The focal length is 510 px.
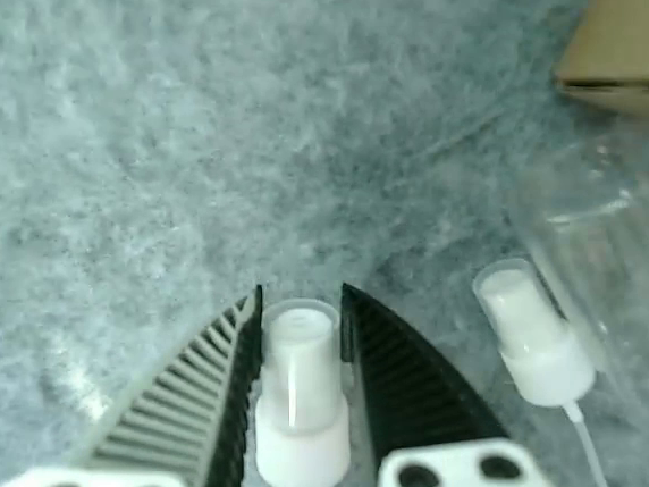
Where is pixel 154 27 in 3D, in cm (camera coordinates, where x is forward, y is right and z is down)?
(14.3, -4.7, -5.9)

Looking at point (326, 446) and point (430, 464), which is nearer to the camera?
point (430, 464)

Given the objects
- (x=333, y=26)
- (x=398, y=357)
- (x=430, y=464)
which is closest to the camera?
(x=430, y=464)

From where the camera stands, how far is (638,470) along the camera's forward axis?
0.18 m

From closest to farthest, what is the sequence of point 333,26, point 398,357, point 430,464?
1. point 430,464
2. point 398,357
3. point 333,26

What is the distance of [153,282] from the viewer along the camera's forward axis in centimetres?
16.0

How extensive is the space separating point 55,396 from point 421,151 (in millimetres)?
141

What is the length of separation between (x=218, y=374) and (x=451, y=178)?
0.09 meters

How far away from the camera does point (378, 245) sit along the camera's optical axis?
159 millimetres

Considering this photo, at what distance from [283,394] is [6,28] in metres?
0.12

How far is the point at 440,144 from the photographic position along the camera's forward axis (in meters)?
0.15

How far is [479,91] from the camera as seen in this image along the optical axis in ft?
0.49

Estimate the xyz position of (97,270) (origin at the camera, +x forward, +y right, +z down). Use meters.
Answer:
(0.158, -0.070, 0.008)

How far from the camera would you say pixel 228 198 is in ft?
0.50

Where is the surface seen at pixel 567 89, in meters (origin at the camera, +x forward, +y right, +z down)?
(0.143, 0.068, -0.043)

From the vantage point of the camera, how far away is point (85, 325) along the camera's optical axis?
6.39 inches

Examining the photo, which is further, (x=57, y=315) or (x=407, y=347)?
(x=57, y=315)

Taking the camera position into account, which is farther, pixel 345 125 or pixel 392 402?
pixel 345 125

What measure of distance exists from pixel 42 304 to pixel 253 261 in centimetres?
6.7

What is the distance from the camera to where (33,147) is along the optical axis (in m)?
0.15

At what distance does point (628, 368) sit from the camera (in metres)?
0.17

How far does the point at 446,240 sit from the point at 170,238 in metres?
0.09

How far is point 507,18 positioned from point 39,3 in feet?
0.43
